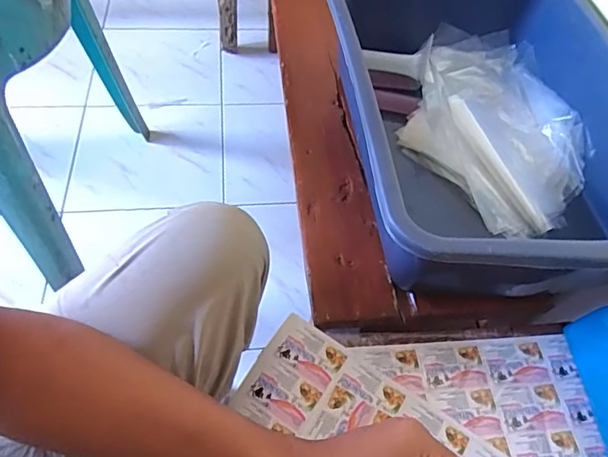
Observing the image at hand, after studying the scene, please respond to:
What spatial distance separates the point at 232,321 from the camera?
1.362 feet

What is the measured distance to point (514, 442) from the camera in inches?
17.74

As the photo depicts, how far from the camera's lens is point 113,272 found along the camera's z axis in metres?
0.406

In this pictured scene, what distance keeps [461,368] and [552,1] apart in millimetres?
557

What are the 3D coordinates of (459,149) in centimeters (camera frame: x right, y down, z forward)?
(20.8, -10.6, 65.2)

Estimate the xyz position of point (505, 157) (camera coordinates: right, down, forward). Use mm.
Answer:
(268, -95, 646)

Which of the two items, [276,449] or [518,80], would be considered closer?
[276,449]

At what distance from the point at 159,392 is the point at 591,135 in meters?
0.617

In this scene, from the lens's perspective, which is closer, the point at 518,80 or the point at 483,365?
the point at 483,365

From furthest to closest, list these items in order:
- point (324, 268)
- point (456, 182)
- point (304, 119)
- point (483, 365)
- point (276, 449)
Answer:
point (304, 119)
point (456, 182)
point (324, 268)
point (483, 365)
point (276, 449)

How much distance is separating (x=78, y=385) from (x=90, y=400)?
0.49 inches

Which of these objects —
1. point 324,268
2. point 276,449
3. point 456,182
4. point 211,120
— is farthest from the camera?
point 211,120

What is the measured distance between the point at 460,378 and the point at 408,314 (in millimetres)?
87

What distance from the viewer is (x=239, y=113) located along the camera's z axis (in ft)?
3.744

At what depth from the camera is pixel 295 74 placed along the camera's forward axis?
2.512 feet

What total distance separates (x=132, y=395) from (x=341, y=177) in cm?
39.8

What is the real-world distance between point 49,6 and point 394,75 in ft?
1.495

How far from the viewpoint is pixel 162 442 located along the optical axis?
0.315 m

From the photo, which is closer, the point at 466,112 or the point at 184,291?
the point at 184,291

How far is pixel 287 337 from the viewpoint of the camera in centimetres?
49.5

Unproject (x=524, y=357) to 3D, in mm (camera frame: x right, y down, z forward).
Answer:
(228, 134, 501)

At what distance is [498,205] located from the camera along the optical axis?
60.9cm

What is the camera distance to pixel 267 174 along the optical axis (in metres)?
1.022
